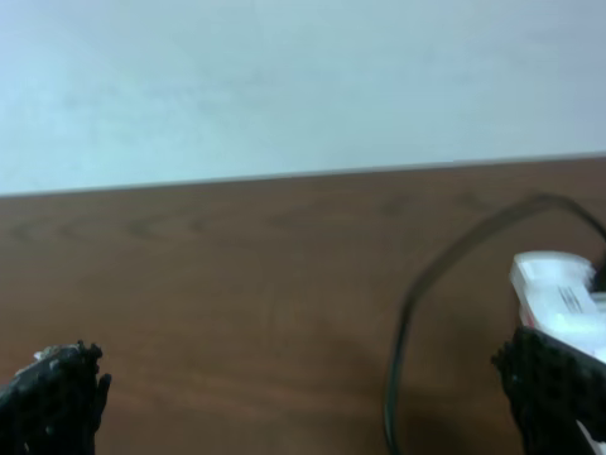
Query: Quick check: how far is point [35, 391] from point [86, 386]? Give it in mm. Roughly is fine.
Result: 18 millimeters
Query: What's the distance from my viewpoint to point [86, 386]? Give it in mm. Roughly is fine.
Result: 91 millimeters
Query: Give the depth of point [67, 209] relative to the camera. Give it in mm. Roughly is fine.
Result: 615 millimeters
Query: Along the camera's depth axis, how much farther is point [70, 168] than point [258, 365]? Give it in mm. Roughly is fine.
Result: 273 millimeters
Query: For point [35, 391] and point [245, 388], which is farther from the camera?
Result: Point [245, 388]
